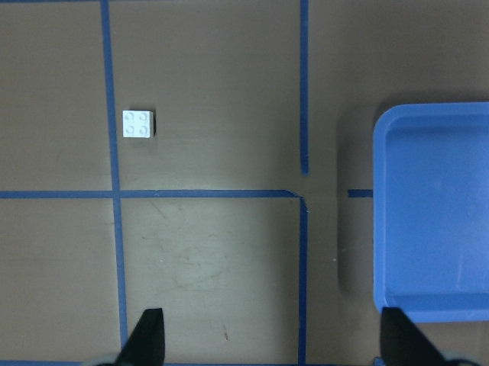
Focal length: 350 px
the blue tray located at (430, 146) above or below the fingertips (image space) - Above.
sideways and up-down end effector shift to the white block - Left: 15 cm, then up: 10 cm.
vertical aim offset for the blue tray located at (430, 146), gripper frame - Up: 7 cm.
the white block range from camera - 43 cm.
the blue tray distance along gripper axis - 30 cm.
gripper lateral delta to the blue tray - Right: 22 cm.
